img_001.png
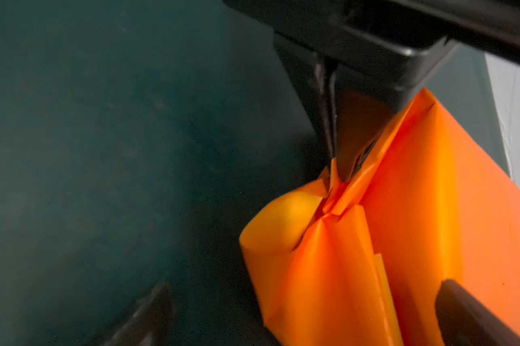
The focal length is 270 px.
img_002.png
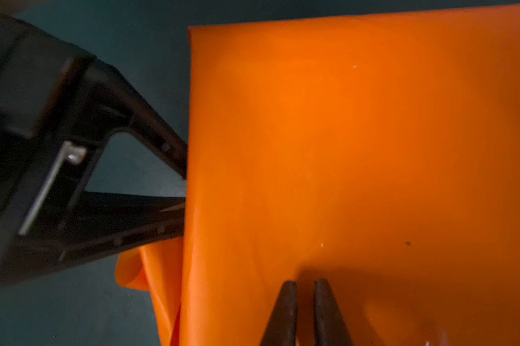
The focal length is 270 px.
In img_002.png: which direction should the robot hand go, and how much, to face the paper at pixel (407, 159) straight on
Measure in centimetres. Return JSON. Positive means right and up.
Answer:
{"right_cm": 4.3, "up_cm": 3.7}
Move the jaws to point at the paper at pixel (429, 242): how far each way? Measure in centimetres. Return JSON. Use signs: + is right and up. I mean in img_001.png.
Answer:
{"right_cm": 5.5, "up_cm": 0.5}
